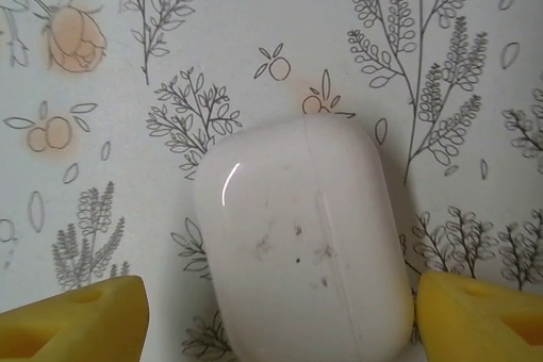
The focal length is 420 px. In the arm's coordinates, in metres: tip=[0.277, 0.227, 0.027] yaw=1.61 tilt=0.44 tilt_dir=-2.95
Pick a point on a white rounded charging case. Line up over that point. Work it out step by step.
White rounded charging case: pixel (301, 243)
Where the gripper would land: (281, 294)
Error right in the image ≈ 0.004 m
Error up in the image ≈ 0.012 m
Image right, in the arm's axes = (cos(yaw), sin(yaw)) = (cos(1.61), sin(1.61)) = (-0.039, 0.999)
Image up, in the arm's axes = (-sin(yaw), cos(yaw)) = (-0.999, -0.039)
Move = error right × image right + error up × image up = 0.004 × (-0.039, 0.999) + 0.012 × (-0.999, -0.039) = (-0.012, 0.004) m
Target = tip + move = (0.277, 0.227) + (-0.012, 0.004) = (0.265, 0.231) m
Length of the move = √((-0.012)² + 0.004²) = 0.013 m
Lined up already (within 0.02 m)? 0.013 < 0.02, so yes
